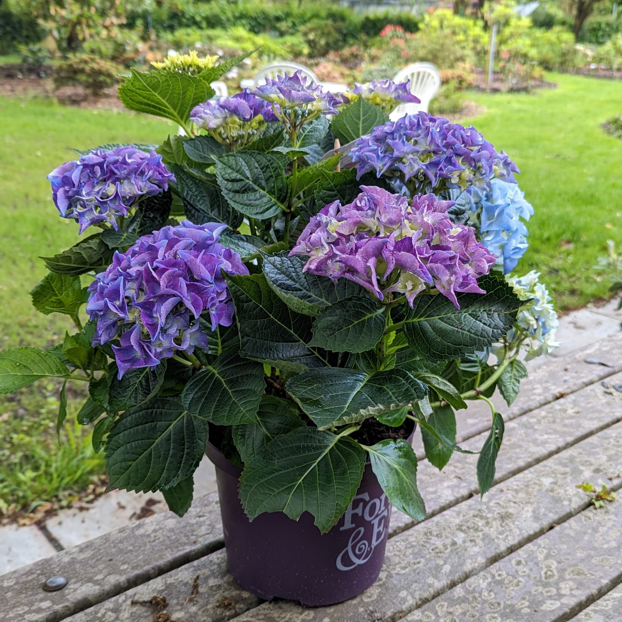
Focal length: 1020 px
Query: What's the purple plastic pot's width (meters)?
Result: Something like 0.174 m.
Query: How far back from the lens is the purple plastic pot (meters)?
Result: Around 1.083 m.
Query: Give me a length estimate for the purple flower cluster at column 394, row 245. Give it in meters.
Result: It's about 0.172 m long.
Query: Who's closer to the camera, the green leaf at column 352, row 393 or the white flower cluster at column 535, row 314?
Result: It's the green leaf.
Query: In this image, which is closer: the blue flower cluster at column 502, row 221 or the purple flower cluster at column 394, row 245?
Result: The purple flower cluster is nearer the lens.
